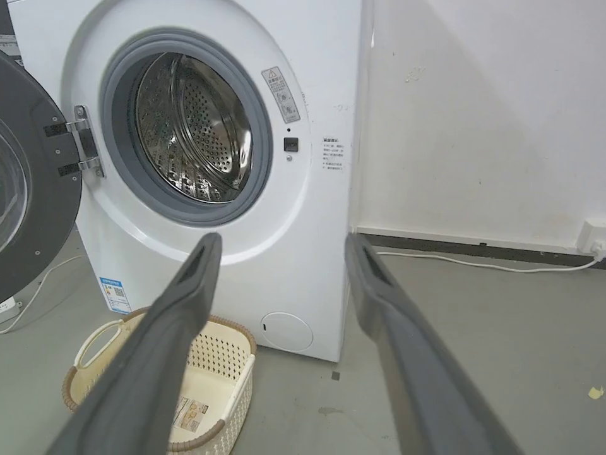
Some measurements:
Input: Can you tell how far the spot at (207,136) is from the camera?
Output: 33 inches.
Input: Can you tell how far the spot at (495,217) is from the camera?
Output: 39 inches.
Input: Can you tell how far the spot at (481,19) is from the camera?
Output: 30 inches.
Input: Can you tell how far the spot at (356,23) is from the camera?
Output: 15 inches.
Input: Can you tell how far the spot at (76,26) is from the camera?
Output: 18 inches.
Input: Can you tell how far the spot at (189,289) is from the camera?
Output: 3 inches.
